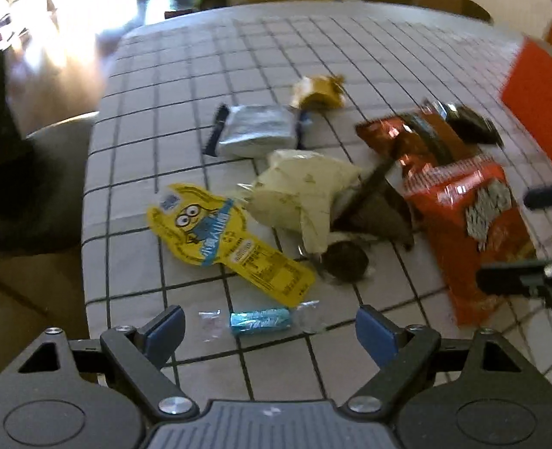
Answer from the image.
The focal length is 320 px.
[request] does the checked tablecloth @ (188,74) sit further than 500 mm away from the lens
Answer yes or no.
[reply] No.
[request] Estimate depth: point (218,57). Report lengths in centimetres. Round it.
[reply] Around 35 cm.
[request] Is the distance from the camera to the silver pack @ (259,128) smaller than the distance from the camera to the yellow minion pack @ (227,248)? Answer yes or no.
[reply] No.
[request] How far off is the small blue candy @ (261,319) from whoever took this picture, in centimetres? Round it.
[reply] Around 17 cm.
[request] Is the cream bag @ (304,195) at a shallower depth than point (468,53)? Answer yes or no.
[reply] Yes.
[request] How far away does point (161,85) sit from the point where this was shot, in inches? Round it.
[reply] Around 12 in.
